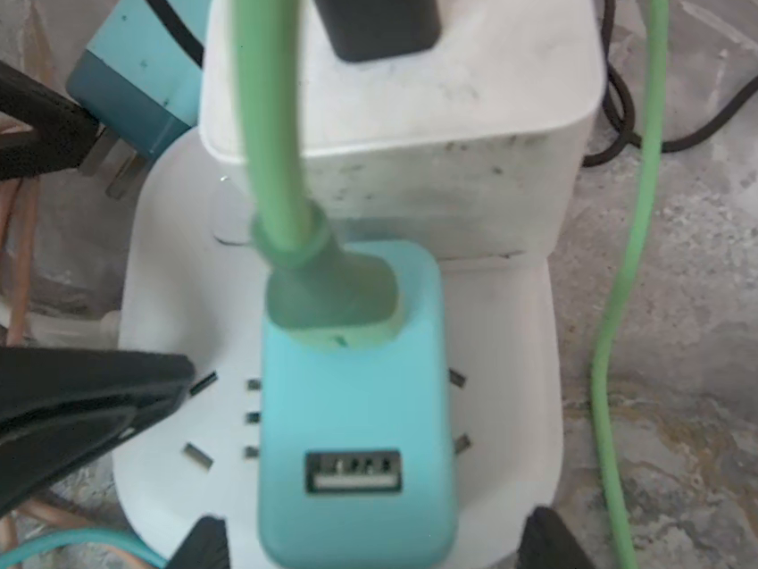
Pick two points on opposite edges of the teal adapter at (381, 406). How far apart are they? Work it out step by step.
Actual size: about 2.4 cm
Edge pixels: (262, 406), (448, 406)
Apparent size = 448 - 262 = 186 px
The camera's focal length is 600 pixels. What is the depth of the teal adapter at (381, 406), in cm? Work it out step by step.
Distance from the camera = focal length * actual size / apparent size = 600 * 2.4 / 186 = 7.7 cm
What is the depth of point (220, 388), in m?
0.130
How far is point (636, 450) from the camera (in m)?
0.137
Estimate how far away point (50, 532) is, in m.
0.148
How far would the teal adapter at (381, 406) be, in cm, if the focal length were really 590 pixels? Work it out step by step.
Distance from the camera = focal length * actual size / apparent size = 590 * 2.4 / 186 = 7.6 cm
